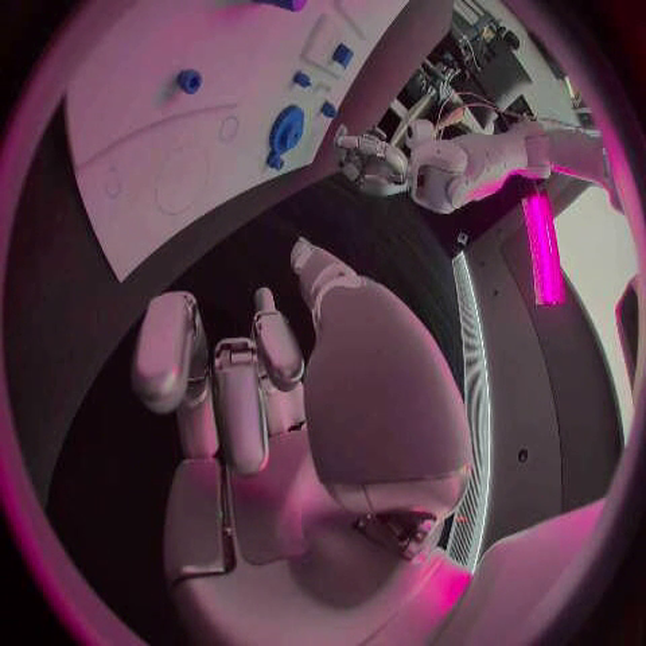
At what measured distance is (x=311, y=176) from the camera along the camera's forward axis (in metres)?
0.414

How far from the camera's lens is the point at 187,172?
0.124m

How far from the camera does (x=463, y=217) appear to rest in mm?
1838

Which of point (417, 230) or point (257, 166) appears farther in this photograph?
point (417, 230)

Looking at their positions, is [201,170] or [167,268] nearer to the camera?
[201,170]

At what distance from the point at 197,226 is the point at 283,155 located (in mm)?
160

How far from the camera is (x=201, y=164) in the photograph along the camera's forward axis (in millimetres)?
131

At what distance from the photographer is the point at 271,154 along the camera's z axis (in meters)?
0.210

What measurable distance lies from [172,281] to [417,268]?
159.5 cm

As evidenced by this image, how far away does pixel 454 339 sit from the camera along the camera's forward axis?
54.76 inches

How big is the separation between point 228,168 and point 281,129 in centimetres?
8.0

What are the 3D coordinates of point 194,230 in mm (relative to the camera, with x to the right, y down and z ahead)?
(-161, -96, 194)

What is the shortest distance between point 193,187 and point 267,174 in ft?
0.443

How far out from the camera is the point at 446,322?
1380 mm

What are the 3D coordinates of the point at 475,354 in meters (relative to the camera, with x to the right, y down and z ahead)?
(1.400, 0.225, 1.243)

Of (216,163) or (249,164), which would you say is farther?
(249,164)

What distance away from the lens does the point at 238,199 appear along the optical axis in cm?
23.7
